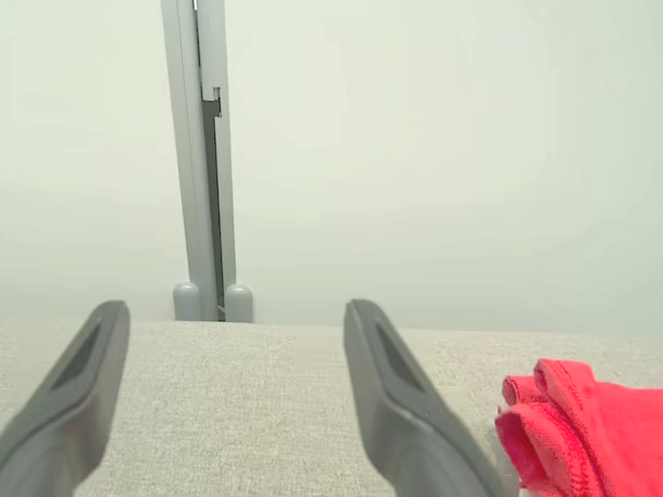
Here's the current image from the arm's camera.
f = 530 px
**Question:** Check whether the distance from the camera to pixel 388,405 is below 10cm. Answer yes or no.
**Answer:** yes

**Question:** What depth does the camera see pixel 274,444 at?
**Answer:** about 28.5cm

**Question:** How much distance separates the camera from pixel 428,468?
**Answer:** about 7.4cm

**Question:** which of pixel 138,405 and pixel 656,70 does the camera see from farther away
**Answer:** pixel 656,70

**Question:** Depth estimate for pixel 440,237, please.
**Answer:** about 71.6cm

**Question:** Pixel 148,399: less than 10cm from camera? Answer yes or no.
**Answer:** no

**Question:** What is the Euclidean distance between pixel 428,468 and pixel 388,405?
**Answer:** about 1.2cm

